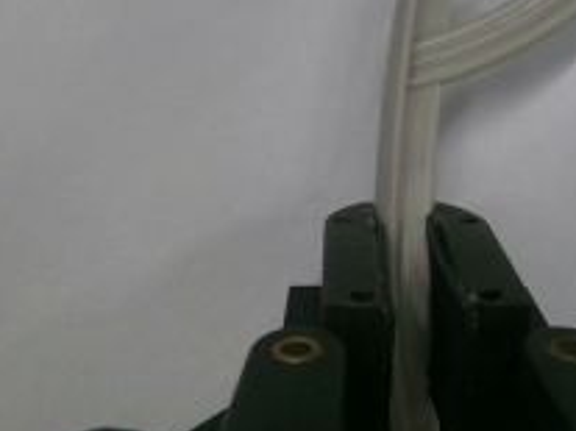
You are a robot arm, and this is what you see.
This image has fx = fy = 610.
nearer the camera, pixel (20, 126) or pixel (416, 390)	pixel (416, 390)
measured depth of pixel (9, 365) (cm)	11.5
pixel (9, 268) camera range (cm)	11.9
sensor-to-pixel (329, 20) distance (cm)	12.4
measured depth of pixel (251, 34) (cm)	12.5
pixel (196, 212) depth (from camera) (cm)	11.9
dist pixel (196, 212) to pixel (416, 390) (cm)	5.5
